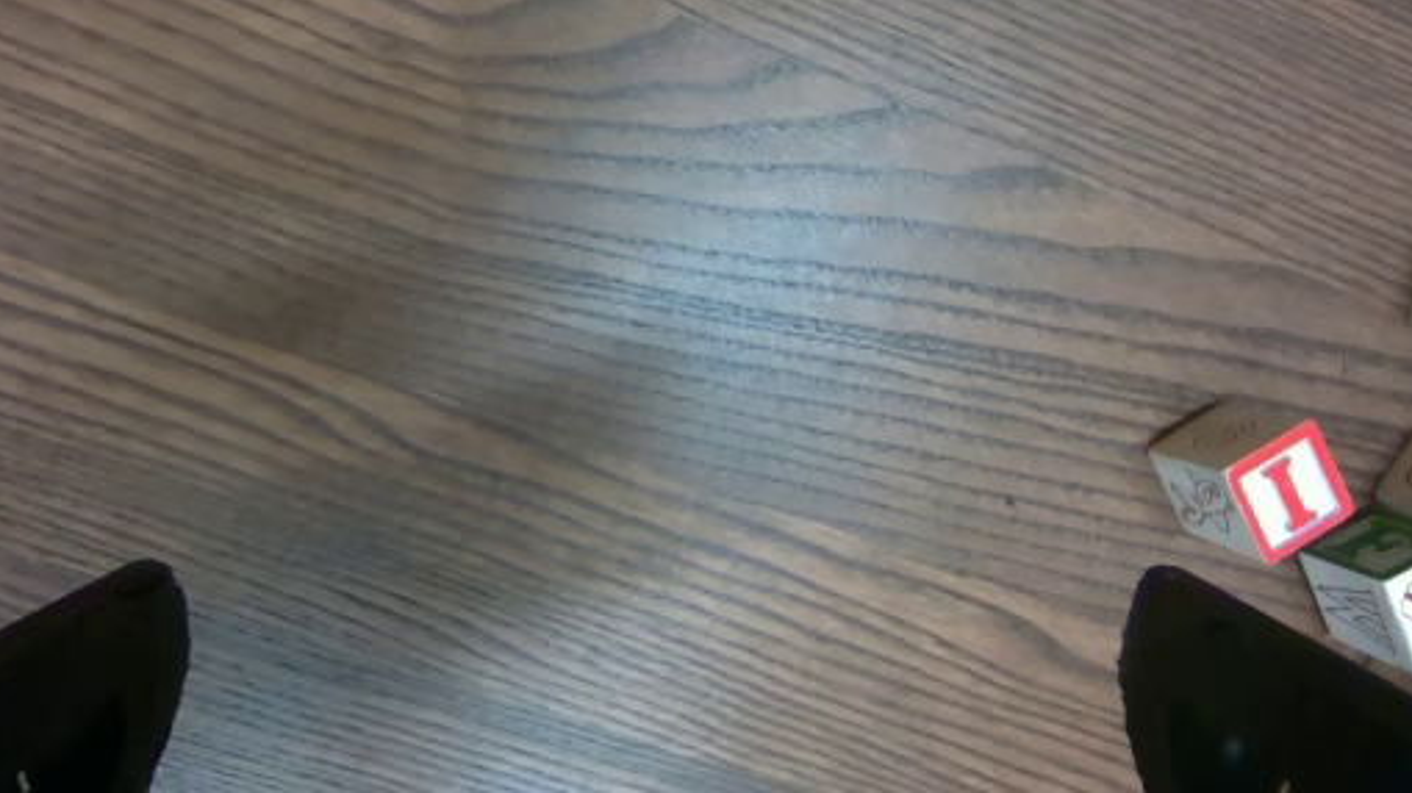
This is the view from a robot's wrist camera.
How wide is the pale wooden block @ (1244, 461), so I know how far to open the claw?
Maybe 4.2 centimeters.
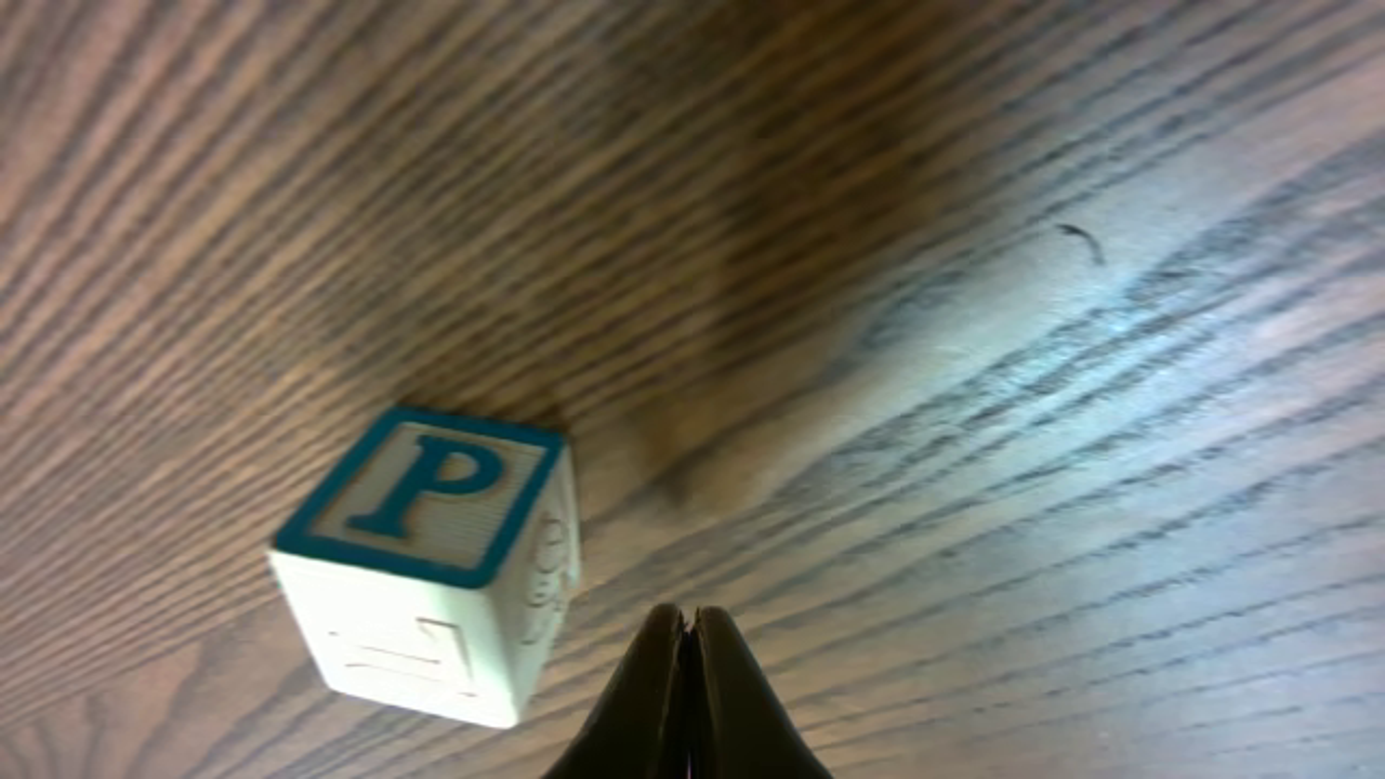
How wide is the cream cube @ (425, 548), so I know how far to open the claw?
Maybe 4.2 centimeters.
